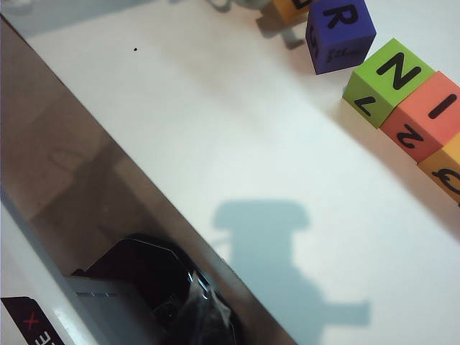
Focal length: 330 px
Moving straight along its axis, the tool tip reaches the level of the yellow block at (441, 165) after 19.0 centimeters.
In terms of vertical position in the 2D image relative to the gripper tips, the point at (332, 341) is further down.
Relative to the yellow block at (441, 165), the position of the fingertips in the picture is lower.
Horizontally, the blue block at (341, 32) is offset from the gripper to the right.
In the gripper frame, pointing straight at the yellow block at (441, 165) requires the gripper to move down.
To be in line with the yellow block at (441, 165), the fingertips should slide 18.7 centimeters right.
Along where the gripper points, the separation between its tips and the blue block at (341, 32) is 27.3 centimeters.
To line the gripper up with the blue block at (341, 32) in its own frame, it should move 10.4 centimeters right and 3.1 centimeters up.
